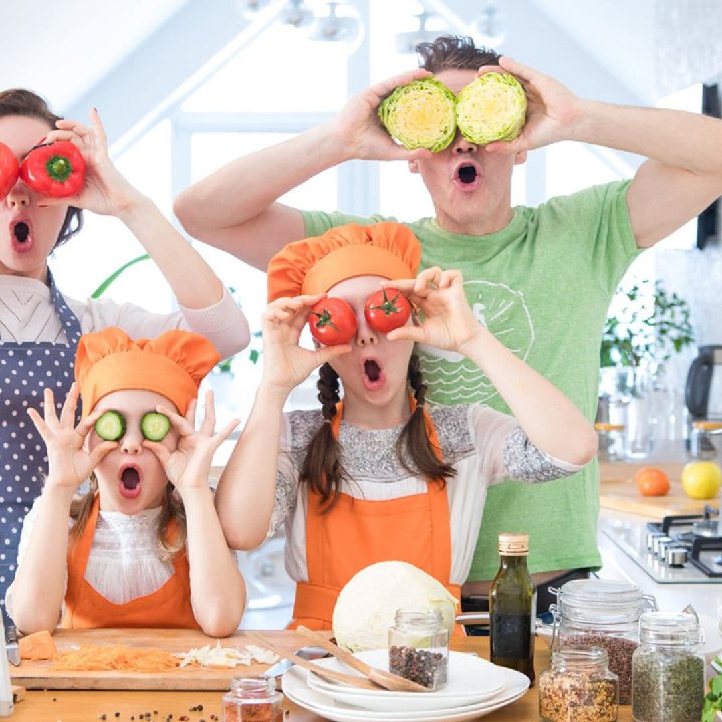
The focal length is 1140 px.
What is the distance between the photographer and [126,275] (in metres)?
8.20

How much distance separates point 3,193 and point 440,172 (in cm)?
76

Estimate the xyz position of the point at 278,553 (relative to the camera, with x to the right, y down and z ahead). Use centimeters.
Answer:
(-41, 96, 570)

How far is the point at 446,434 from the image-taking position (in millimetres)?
1990

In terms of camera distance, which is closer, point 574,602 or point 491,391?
point 574,602

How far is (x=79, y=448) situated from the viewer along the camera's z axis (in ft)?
5.99

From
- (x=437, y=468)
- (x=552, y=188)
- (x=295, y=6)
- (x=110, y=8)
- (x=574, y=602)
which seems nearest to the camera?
(x=574, y=602)

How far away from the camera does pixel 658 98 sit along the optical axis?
5.38 meters

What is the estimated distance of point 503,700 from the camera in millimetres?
1377

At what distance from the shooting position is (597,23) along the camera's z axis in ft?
23.7

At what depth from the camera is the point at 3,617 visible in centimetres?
181

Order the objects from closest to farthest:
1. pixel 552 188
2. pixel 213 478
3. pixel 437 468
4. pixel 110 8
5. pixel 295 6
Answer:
pixel 437 468 → pixel 213 478 → pixel 295 6 → pixel 110 8 → pixel 552 188

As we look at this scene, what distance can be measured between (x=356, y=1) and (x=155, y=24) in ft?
4.76

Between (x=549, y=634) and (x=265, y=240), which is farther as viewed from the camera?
(x=265, y=240)

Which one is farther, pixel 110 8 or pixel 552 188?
pixel 552 188

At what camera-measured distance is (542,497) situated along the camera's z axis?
6.89 feet

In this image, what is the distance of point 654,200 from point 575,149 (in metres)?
6.16

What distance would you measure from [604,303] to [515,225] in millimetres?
227

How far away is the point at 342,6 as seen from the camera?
523 cm

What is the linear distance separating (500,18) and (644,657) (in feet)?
16.6

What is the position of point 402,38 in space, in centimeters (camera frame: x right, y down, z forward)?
(21, -167, 591)

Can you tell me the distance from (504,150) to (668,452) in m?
2.45

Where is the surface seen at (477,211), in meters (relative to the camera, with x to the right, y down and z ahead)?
(0.21, -0.27, 2.07)
